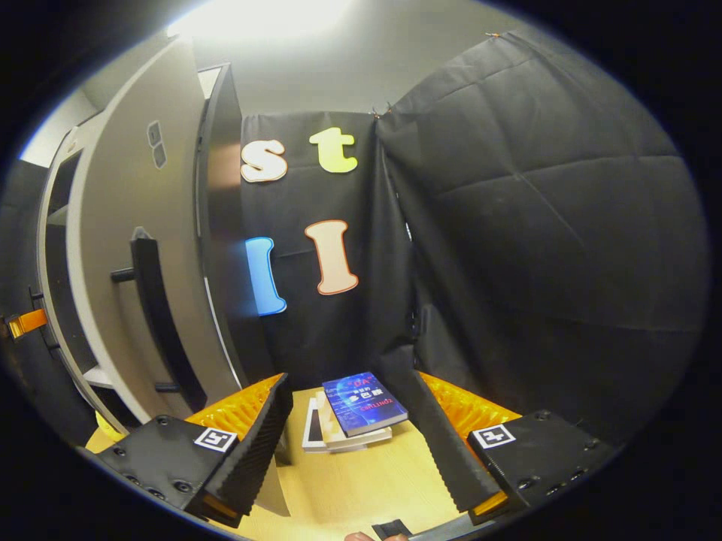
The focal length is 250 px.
Say the depth of the spot at pixel (335, 430). (Unit: metres) Number only.
Answer: 0.493
Say the depth of the spot at pixel (272, 226). (Unit: metres) Number only.
Answer: 0.829
How far is the spot at pixel (517, 388) from me, looking through this camera? (Unit: metres) Number only.
Answer: 0.524
I want to know how far the spot at pixel (251, 381) is from the camera. (Unit: metres) Number only.
Answer: 0.349
How far are the spot at pixel (251, 381) and the spot at pixel (335, 430) from each other? (Unit: metres) Number only.
Answer: 0.314
